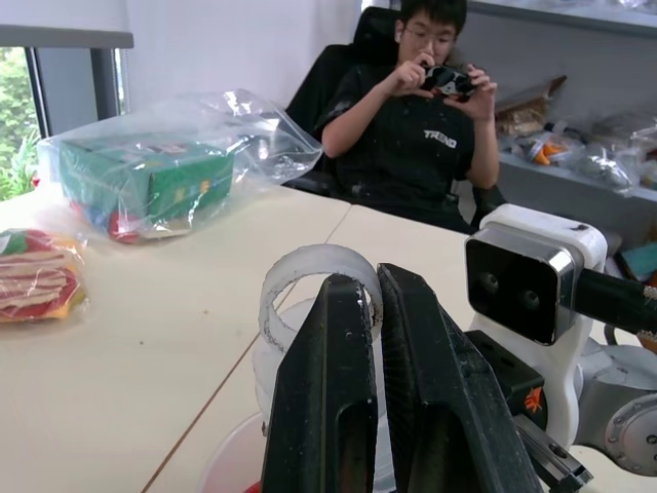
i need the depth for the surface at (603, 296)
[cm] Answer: 14.0 centimetres
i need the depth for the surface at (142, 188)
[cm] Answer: 44.0 centimetres
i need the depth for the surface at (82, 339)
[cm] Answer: 32.4 centimetres
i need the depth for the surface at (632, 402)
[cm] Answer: 20.3 centimetres
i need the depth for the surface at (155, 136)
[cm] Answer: 54.1 centimetres
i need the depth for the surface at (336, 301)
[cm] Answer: 7.7 centimetres
